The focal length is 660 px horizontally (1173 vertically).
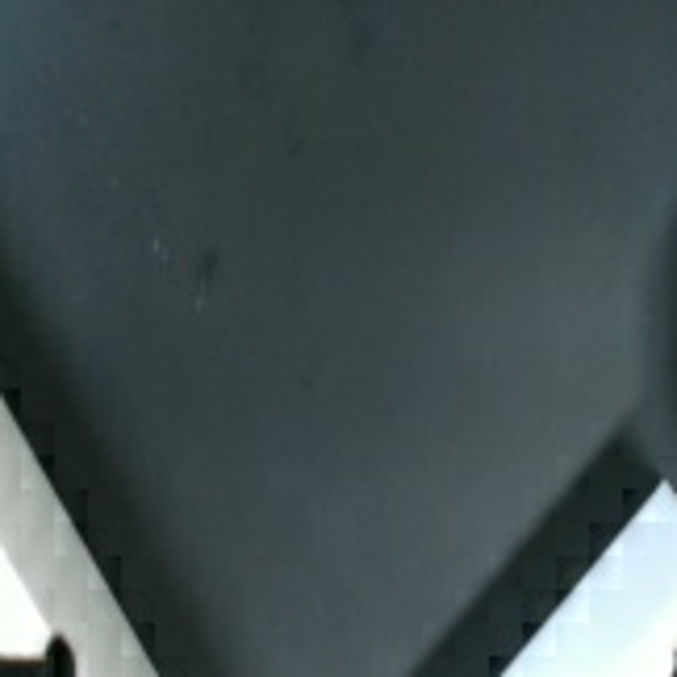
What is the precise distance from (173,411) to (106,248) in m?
0.034

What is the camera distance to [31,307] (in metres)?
0.197

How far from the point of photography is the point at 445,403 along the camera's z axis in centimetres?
20.8

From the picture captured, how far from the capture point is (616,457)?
0.702 ft

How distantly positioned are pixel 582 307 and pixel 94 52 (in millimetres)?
151

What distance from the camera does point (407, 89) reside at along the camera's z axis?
19.2 centimetres

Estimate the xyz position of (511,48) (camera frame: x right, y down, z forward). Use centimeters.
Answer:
(5.0, -4.7, 19.2)

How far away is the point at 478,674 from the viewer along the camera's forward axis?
0.735ft

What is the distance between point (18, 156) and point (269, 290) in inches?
2.95

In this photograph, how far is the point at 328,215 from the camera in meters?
0.197

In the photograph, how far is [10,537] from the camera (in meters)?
0.181

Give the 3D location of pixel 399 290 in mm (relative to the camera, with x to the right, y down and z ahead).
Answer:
(19, -8, 202)

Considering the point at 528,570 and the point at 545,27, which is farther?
the point at 528,570

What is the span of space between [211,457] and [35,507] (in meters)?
0.052

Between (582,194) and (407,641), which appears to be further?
(407,641)

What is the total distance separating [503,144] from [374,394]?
2.26 inches

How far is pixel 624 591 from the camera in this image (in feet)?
0.670

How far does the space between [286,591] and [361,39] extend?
0.332 ft

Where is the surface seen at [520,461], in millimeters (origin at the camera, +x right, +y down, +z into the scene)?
(58, 22, 212)

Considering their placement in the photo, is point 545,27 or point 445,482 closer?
point 545,27

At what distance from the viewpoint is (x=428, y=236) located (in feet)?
0.655
